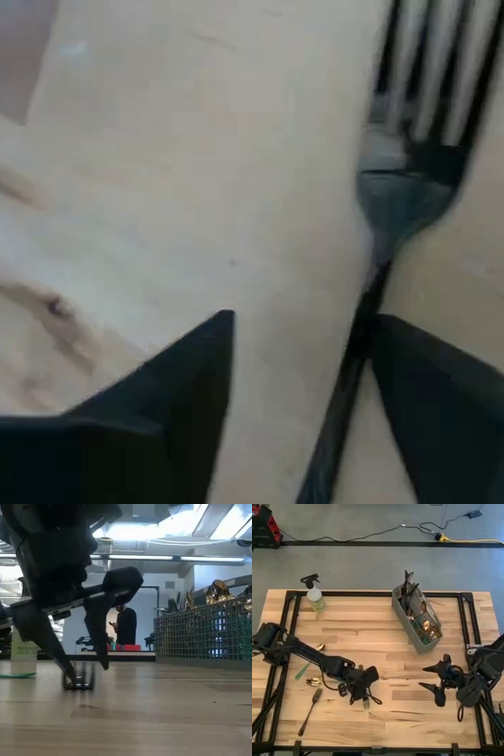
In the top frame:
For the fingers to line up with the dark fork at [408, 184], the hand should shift 0.7 inches right.
